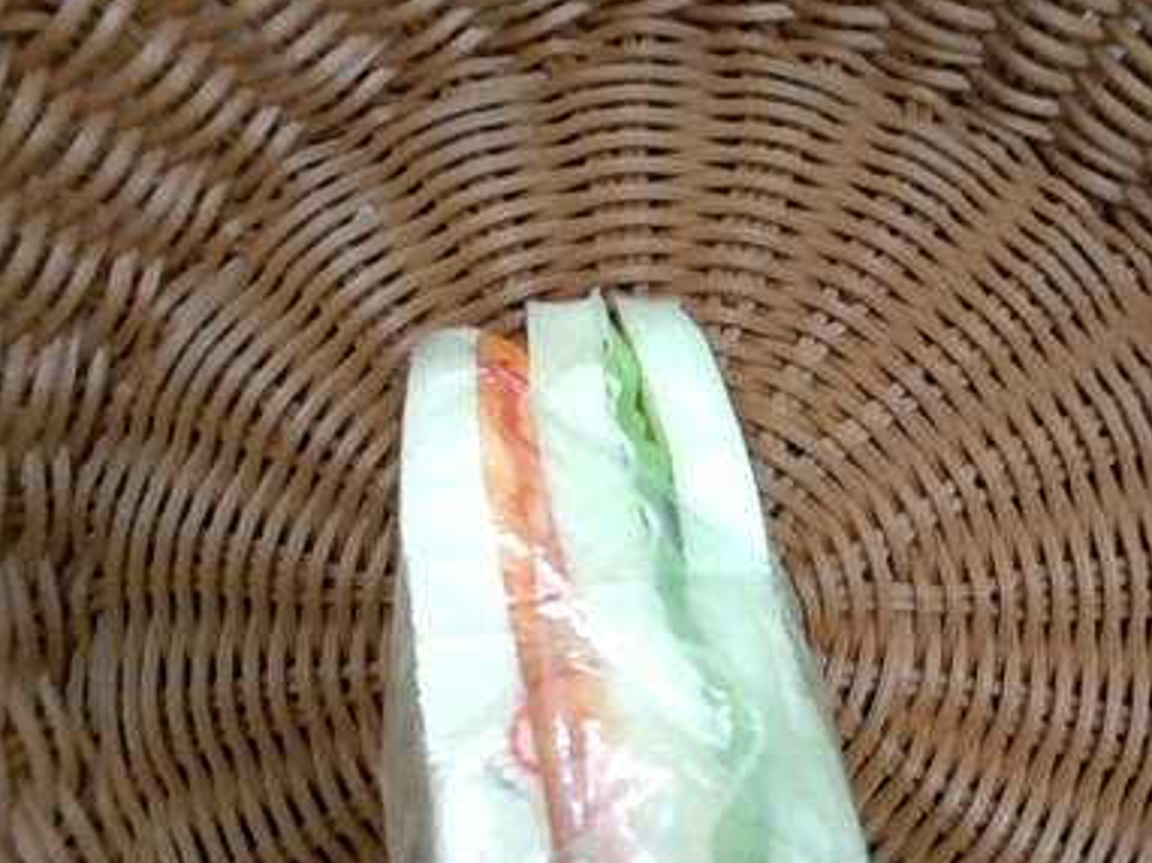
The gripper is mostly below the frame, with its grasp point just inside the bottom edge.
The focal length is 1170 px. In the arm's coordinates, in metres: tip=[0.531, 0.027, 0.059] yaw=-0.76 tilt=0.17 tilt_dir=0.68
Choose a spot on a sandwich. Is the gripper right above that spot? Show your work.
Sandwich: pixel (622, 798)
Going straight down, the gripper lands at: (619, 856)
Offset right in the image ~ 0.002 m
Offset up in the image ~ 0.016 m
Image right, in the arm's axes = (cos(yaw), sin(yaw)) = (cos(-0.76), sin(-0.76)) = (0.725, -0.689)
Image up, in the arm's axes = (-sin(yaw), cos(yaw)) = (0.689, 0.725)
Move = offset right * image right + offset up * image up = 0.002 * (0.725, -0.689) + 0.016 * (0.689, 0.725) = (0.012, 0.010) m
New position = tip + move = (0.531, 0.027) + (0.012, 0.010) = (0.543, 0.037) m
Distance to move = sqrt(0.012**2 + 0.010**2) = 0.016 m
Lined up (within 0.02 m)? 0.016 < 0.02, so yes
